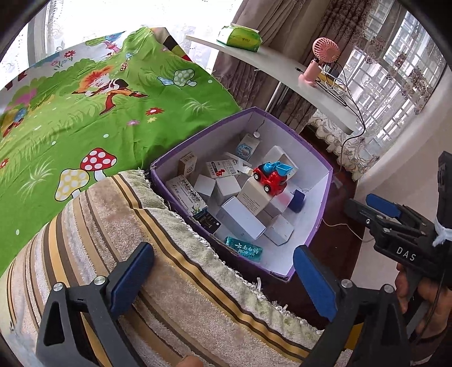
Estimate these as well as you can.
Operator: Planning a pinch grasp: is the white carton narrower than the 4 centimetres finger gap?
(a) Yes
(b) No
Robot: b
Operator: Give the depth of the striped towel relative to the camera.
(a) 17.9 centimetres
(b) 10.2 centimetres
(c) 31.5 centimetres
(d) 55.4 centimetres
Robot: b
Operator: What distance is the white carton from the camera at?
(a) 28.6 centimetres
(b) 55.0 centimetres
Robot: a
Operator: Checking: how far is the green cartoon sheet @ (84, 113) from my camera right now?
(a) 12.8 centimetres
(b) 25.1 centimetres
Robot: b
